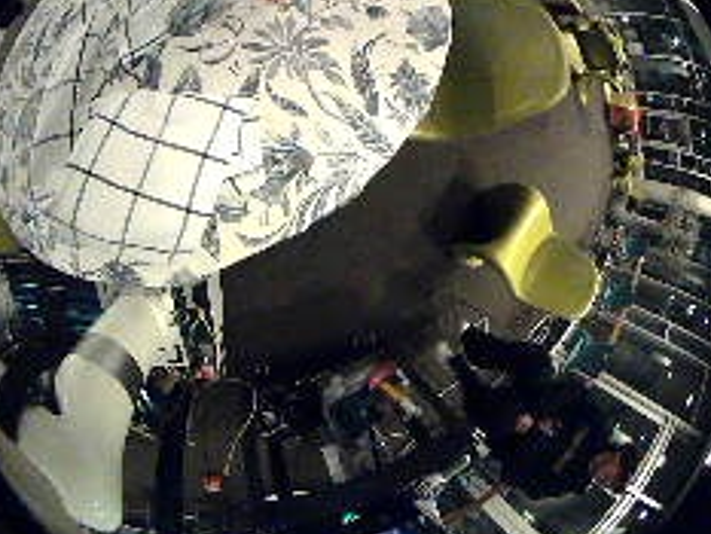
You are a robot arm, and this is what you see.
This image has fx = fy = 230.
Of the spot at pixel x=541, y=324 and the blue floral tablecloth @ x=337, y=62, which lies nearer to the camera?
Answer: blue floral tablecloth @ x=337, y=62
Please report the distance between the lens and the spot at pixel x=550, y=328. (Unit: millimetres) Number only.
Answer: 2143
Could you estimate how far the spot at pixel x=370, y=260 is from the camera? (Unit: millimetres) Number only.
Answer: 1263
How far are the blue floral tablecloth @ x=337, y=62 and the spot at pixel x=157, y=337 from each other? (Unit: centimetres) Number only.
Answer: 46.1
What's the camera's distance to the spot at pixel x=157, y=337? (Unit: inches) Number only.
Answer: 10.6
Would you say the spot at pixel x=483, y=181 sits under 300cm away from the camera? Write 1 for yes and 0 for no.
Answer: 1
